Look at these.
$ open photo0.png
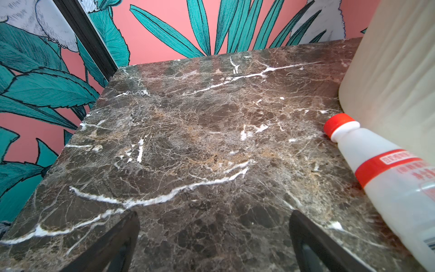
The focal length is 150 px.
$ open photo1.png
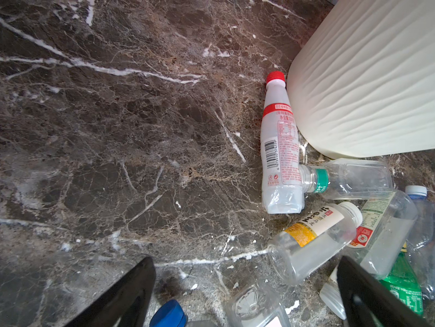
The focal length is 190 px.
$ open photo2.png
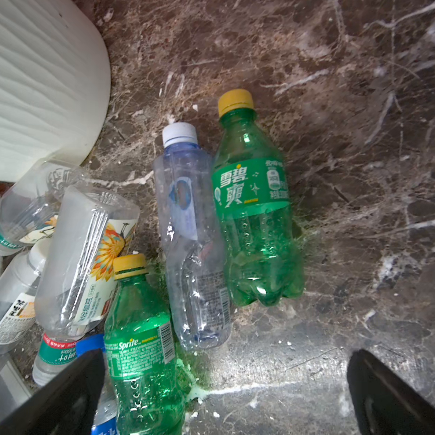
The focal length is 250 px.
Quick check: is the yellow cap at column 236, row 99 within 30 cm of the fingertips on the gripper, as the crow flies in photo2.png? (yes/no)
Yes
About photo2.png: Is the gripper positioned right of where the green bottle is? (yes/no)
No
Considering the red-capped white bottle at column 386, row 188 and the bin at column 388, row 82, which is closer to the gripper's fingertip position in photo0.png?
The red-capped white bottle
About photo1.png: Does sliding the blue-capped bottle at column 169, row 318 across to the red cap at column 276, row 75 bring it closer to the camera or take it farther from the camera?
Farther
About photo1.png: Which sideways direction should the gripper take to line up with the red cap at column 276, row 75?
Right
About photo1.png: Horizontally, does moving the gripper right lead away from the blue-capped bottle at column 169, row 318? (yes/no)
Yes
